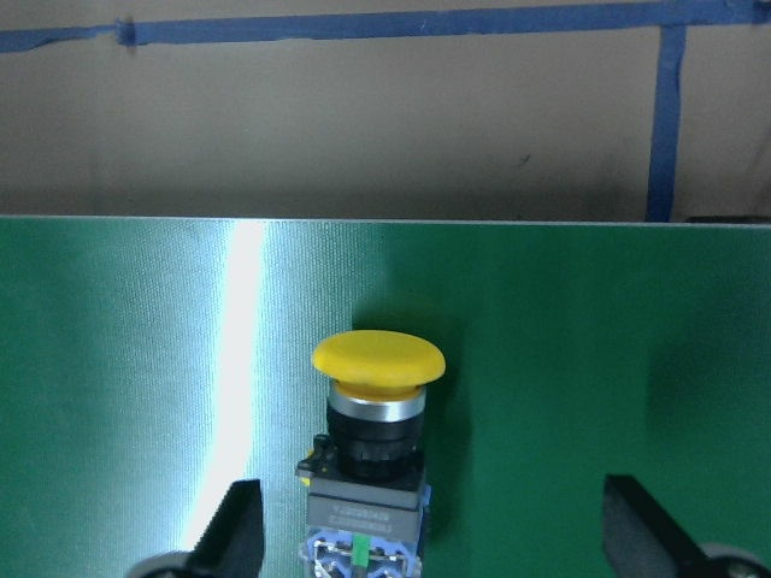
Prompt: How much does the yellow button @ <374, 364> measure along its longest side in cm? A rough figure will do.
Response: 4

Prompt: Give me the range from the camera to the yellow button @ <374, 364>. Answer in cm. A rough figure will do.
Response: 16

